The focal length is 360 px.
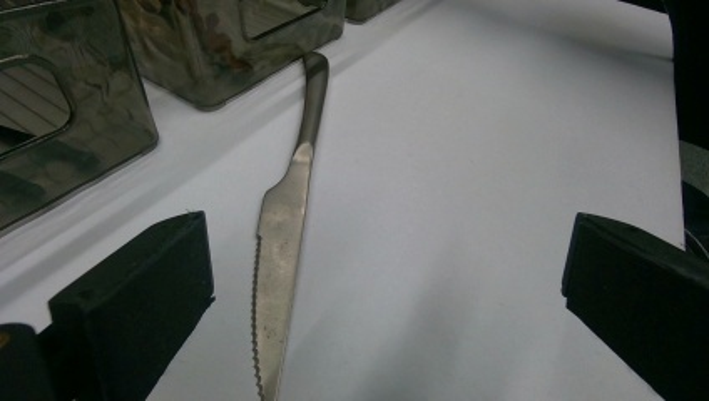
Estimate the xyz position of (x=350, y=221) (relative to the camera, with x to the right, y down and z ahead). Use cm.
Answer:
(-0.2, 1.0, 17.4)

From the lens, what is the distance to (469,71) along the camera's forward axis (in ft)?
0.948

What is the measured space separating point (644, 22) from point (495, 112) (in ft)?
1.035

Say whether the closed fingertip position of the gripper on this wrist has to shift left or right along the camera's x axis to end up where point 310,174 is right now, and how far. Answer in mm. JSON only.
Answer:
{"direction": "left", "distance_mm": 33}

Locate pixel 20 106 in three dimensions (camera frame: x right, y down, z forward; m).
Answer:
(-0.173, -0.049, 0.187)

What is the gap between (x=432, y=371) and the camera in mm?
132

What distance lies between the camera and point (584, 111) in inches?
10.63

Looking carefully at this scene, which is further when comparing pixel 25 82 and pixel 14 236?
pixel 25 82

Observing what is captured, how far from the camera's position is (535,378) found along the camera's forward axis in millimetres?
135

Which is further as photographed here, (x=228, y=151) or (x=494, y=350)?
(x=228, y=151)

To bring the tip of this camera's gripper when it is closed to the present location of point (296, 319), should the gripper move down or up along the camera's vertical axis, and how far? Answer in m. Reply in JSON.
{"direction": "down", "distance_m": 0.038}

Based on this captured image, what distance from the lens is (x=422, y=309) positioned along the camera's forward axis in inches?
5.84

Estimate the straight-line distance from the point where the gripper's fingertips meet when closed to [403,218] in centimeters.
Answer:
6.8

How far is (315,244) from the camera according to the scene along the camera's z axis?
0.163 meters

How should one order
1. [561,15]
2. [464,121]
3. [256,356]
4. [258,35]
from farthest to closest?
1. [561,15]
2. [464,121]
3. [258,35]
4. [256,356]

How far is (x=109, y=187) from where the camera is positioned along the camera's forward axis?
171 mm

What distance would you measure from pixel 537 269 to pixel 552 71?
215 mm

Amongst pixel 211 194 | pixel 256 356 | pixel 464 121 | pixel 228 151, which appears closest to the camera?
pixel 256 356

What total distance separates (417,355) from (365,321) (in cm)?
2.3

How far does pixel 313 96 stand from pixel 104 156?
0.120m

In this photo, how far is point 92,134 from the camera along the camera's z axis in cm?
15.9

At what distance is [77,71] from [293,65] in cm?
14.2

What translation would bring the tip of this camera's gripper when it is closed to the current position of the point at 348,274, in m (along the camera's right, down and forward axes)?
(-0.012, 0.024, 0.041)

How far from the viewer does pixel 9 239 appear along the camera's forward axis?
14.7 cm

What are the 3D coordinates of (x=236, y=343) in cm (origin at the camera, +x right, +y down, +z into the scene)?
(-4.3, 5.2, 13.1)

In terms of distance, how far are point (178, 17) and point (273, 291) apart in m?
0.142

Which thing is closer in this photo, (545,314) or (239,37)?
(545,314)
